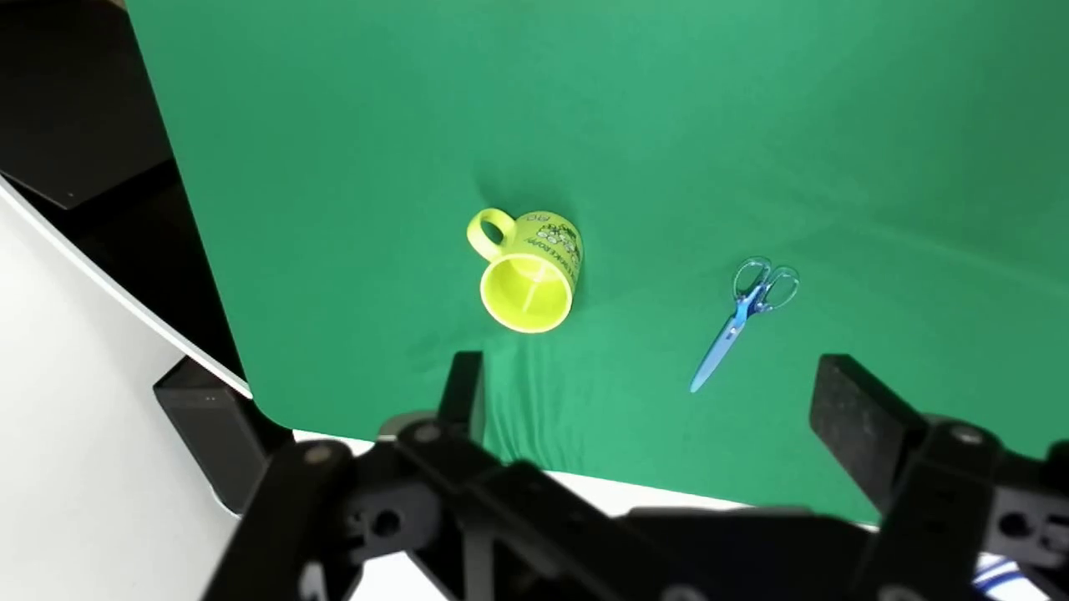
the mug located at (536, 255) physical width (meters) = 0.090
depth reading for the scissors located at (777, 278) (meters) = 0.615
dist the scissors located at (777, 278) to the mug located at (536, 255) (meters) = 0.248
